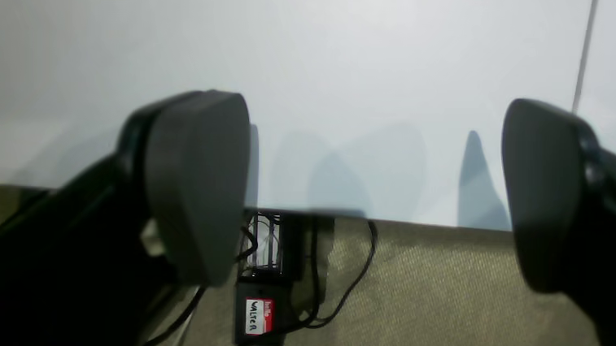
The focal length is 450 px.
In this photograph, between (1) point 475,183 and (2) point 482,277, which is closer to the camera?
(1) point 475,183

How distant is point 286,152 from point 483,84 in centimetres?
6.1

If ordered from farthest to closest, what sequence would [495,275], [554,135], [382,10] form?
[495,275] → [382,10] → [554,135]

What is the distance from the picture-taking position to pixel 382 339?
2.976 feet

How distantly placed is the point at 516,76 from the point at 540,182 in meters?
0.059

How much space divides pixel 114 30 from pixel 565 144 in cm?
11.9

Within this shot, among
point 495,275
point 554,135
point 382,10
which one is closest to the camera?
point 554,135

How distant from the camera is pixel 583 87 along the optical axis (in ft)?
0.400

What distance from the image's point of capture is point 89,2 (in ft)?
0.426

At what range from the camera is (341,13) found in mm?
125

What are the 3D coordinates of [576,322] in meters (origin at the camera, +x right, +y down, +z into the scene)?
(0.564, 0.317, 0.871)

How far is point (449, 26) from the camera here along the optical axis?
123 mm

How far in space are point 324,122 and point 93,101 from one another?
0.213 feet

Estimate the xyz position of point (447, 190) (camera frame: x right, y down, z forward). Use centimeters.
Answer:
(4.3, 0.5, 13.1)

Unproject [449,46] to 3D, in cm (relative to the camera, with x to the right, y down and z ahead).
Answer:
(4.1, -3.6, 12.4)

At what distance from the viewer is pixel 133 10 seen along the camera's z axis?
5.09 inches

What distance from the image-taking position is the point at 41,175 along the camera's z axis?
0.140m

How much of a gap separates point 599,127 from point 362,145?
72mm

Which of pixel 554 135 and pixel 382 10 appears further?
pixel 382 10

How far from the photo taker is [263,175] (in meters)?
0.135

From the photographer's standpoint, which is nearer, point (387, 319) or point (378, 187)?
point (378, 187)

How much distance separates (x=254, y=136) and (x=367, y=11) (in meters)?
0.048

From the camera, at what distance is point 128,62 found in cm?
13.2
